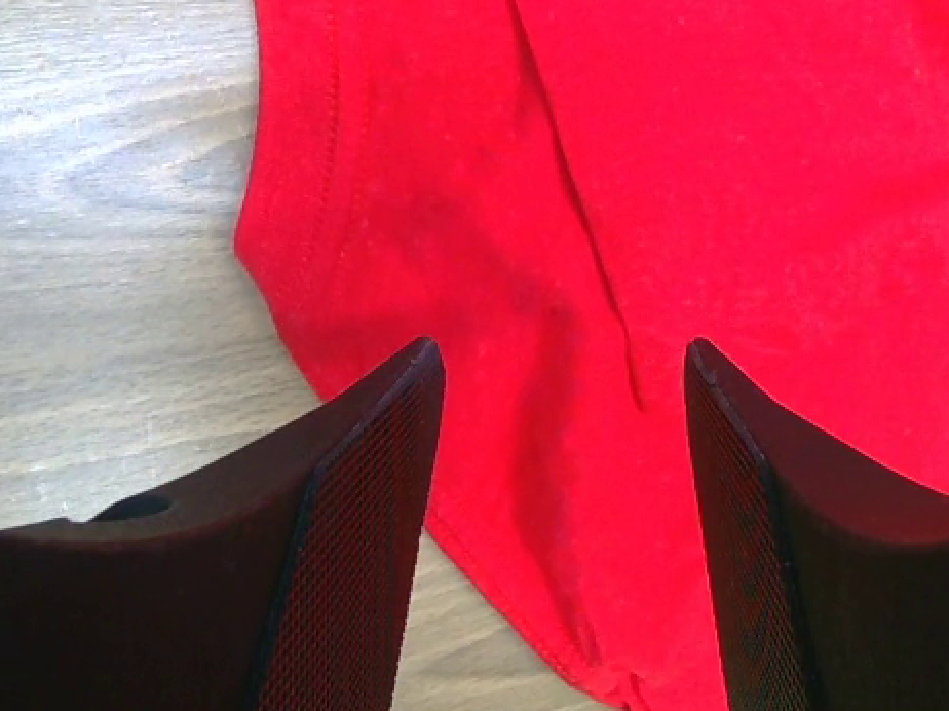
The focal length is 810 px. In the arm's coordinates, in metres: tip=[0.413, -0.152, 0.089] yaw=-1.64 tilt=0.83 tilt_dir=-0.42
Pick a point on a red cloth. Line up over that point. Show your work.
Red cloth: at (777, 128)
Spot straight below the gripper: (478, 302)
Error right in the image: about 0.087 m
Error up in the image: about 0.046 m
Image right, in the arm's axes = (cos(yaw), sin(yaw)) = (cos(-1.64), sin(-1.64)) = (-0.069, -0.998)
Image up, in the arm's axes = (-sin(yaw), cos(yaw)) = (0.998, -0.069)
Move = error right * image right + error up * image up = 0.087 * (-0.069, -0.998) + 0.046 * (0.998, -0.069) = (0.040, -0.090) m
Target = tip + move = (0.413, -0.152) + (0.040, -0.090) = (0.453, -0.242) m
Length of the move = sqrt(0.040^2 + (-0.090)^2) = 0.098 m
Lined up already (within 0.02 m)? 0.098 >= 0.02, so no
